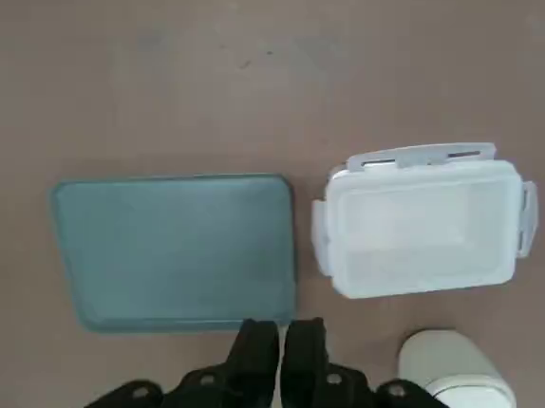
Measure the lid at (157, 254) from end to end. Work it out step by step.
Actual size ≈ 35.1 cm
Endpoints: (63, 258), (293, 249)
Size in the image = √((293 - 63)² + (258 - 249)²) = 230 px
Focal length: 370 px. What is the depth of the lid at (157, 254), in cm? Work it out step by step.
Depth = focal length × actual size / size in the image = 370 × 35.1 / 230 = 56.5 cm
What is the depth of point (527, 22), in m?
0.47
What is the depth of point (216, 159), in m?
0.52
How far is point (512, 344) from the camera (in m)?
0.61
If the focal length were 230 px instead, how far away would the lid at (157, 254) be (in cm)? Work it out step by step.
Depth = focal length × actual size / size in the image = 230 × 35.1 / 230 = 35.1 cm
